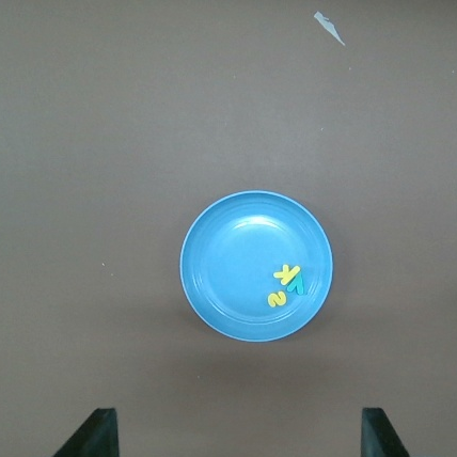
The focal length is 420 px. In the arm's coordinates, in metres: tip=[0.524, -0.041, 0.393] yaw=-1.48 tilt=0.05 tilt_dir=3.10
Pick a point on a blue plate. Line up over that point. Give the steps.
Blue plate: at (255, 255)
Where the gripper would land: (261, 266)
Gap right in the picture ≈ -0.008 m
Gap up in the picture ≈ 0.016 m
Picture right, in the arm's axes = (cos(yaw), sin(yaw)) = (cos(-1.48), sin(-1.48)) = (0.091, -0.996)
Picture up, in the arm's axes = (-sin(yaw), cos(yaw)) = (0.996, 0.091)
Move = gap right × picture right + gap up × picture up = -0.008 × (0.091, -0.996) + 0.016 × (0.996, 0.091) = (0.015, 0.009) m
Target = tip + move = (0.524, -0.041) + (0.015, 0.009) = (0.539, -0.032) m
Distance to move = √(0.015² + 0.009²) = 0.017 m
Lined up before the move (within 0.02 m)? 0.017 < 0.02, so yes
